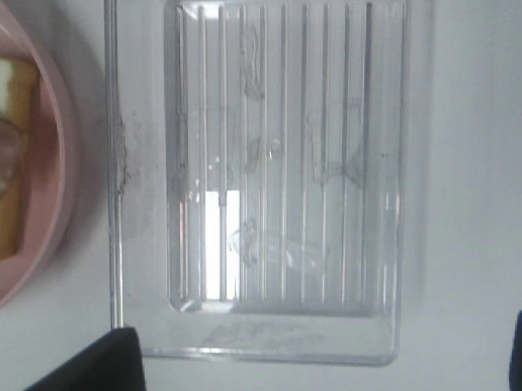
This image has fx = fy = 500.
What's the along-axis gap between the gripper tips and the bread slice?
16.2 cm.
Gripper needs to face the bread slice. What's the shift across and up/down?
Left 14.5 cm / up 5.1 cm.
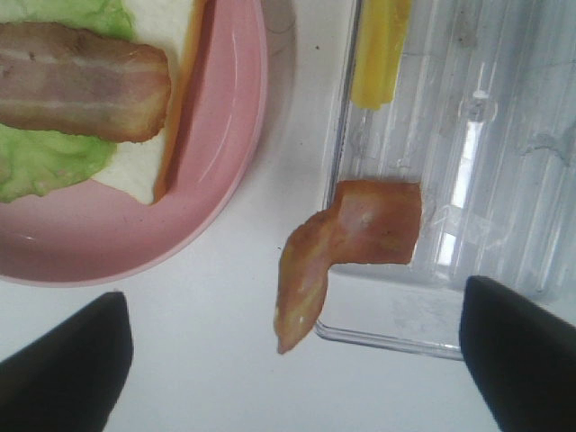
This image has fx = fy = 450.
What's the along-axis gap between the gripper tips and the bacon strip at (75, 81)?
9.3 cm.
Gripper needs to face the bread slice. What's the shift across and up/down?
Left 4.9 cm / up 7.3 cm.
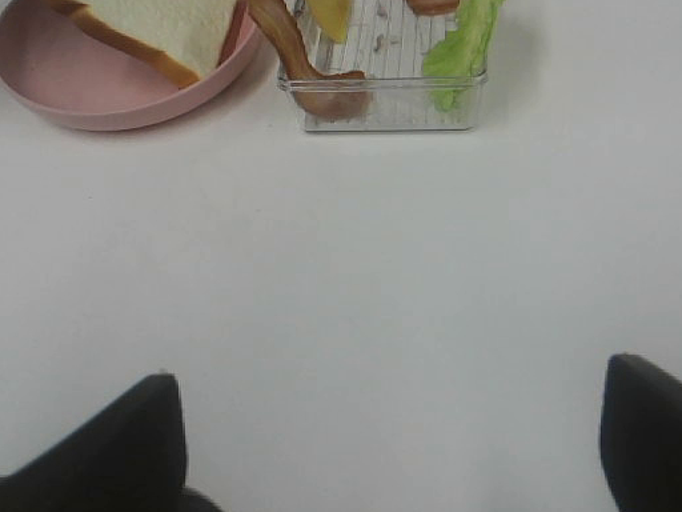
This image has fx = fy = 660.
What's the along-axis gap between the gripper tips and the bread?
39.4 cm.
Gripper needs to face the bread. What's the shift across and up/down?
Left 13.8 cm / up 4.6 cm.
